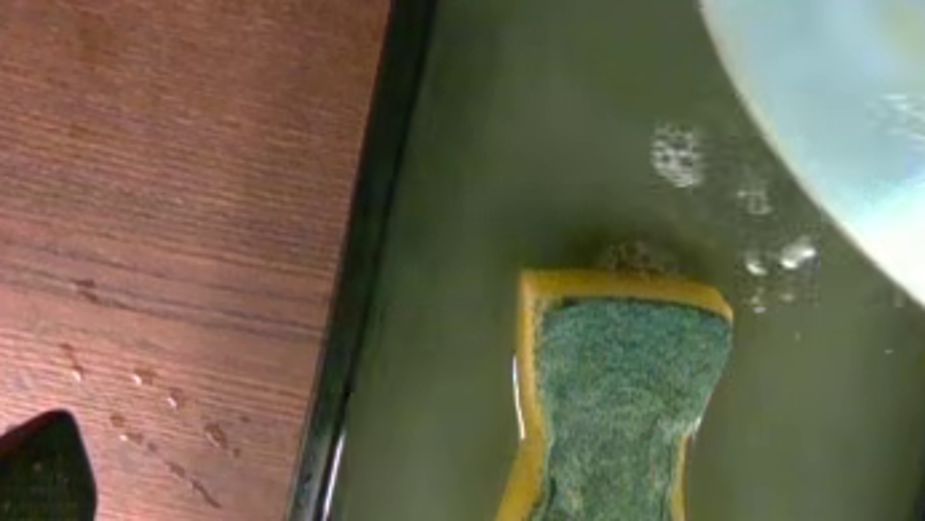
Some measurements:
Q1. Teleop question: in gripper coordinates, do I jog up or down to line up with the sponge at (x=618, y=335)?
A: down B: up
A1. A

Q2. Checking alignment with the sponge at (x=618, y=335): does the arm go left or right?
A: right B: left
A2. A

